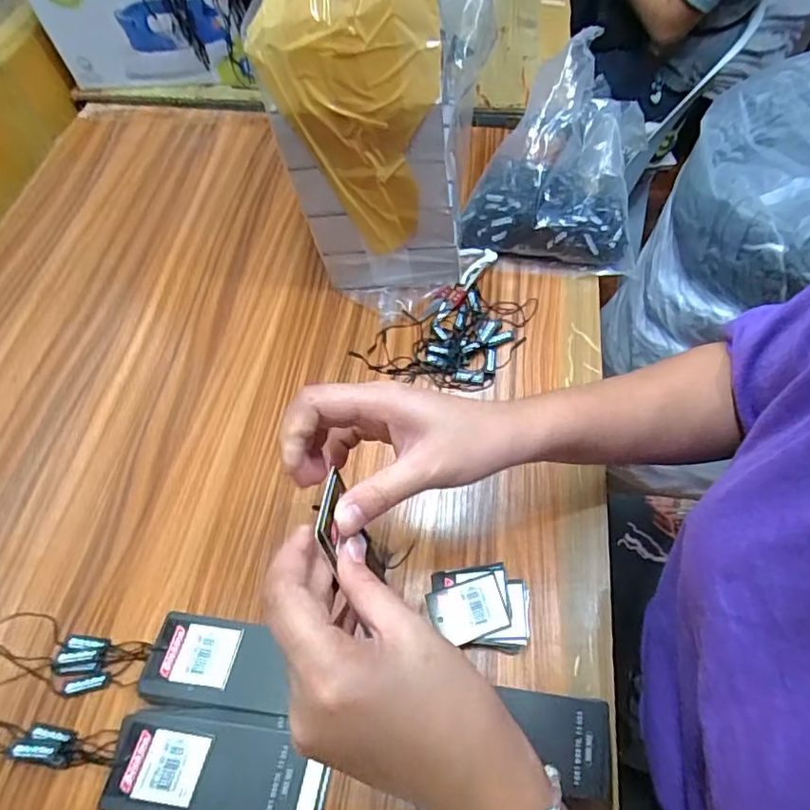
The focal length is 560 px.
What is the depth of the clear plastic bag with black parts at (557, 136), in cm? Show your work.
Endpoints: (592, 28), (594, 271)
True span ≈ 23.6 cm
Span in the image = √((594 - 592)² + (271 - 28)²) = 243 px
Distance from the camera = focal length · true span / span in the image = 560 · 23.6 / 243 = 54.4 cm
